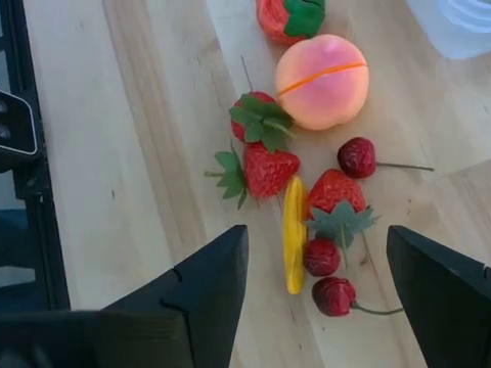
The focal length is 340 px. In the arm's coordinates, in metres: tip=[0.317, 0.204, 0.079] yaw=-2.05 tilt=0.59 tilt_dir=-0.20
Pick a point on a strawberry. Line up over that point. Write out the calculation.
Strawberry: at (268, 170)
Going straight down, the gripper lands at: (340, 245)
Gap right in the picture ≈ -0.037 m
Gap up in the picture ≈ 0.041 m
Picture right, in the arm's axes = (cos(yaw), sin(yaw)) = (cos(-2.05), sin(-2.05)) = (-0.461, -0.887)
Picture up, in the arm's axes = (-sin(yaw), cos(yaw)) = (0.887, -0.461)
Move = gap right · picture right + gap up · picture up = -0.037 · (-0.461, -0.887) + 0.041 · (0.887, -0.461) = (0.053, 0.014) m
Goal = tip + move = (0.317, 0.204) + (0.053, 0.014) = (0.370, 0.218) m
Length of the move = √(0.053² + 0.014²) = 0.055 m
Lined up before the move (within 0.02 m)? 0.055 ≥ 0.02, so no
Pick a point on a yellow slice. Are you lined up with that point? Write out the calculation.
Yellow slice: at (295, 231)
Going straight down, the gripper lands at: (340, 245)
Gap right in the picture ≈ -0.025 m
Gap up in the picture ≈ 0.009 m
Picture right, in the arm's axes = (cos(yaw), sin(yaw)) = (cos(-2.05), sin(-2.05)) = (-0.461, -0.887)
Picture up, in the arm's axes = (-sin(yaw), cos(yaw)) = (0.887, -0.461)
Move = gap right · picture right + gap up · picture up = -0.025 · (-0.461, -0.887) + 0.009 · (0.887, -0.461) = (0.020, 0.018) m
Goal = tip + move = (0.317, 0.204) + (0.020, 0.018) = (0.337, 0.222) m
Length of the move = √(0.020² + 0.018²) = 0.027 m
Lined up (within 0.02 m)? 0.027 ≥ 0.02, so no
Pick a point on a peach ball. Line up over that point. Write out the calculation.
Peach ball: at (322, 71)
Going straight down, the gripper lands at: (340, 245)
Gap right in the picture ≈ -0.005 m
Gap up in the picture ≈ 0.088 m
Picture right, in the arm's axes = (cos(yaw), sin(yaw)) = (cos(-2.05), sin(-2.05)) = (-0.461, -0.887)
Picture up, in the arm's axes = (-sin(yaw), cos(yaw)) = (0.887, -0.461)
Move = gap right · picture right + gap up · picture up = -0.005 · (-0.461, -0.887) + 0.088 · (0.887, -0.461) = (0.080, -0.036) m
Goal = tip + move = (0.317, 0.204) + (0.080, -0.036) = (0.397, 0.168) m
Length of the move = √(0.080² + (-0.036)²) = 0.088 m
Lined up before the move (within 0.02 m)? 0.088 ≥ 0.02, so no
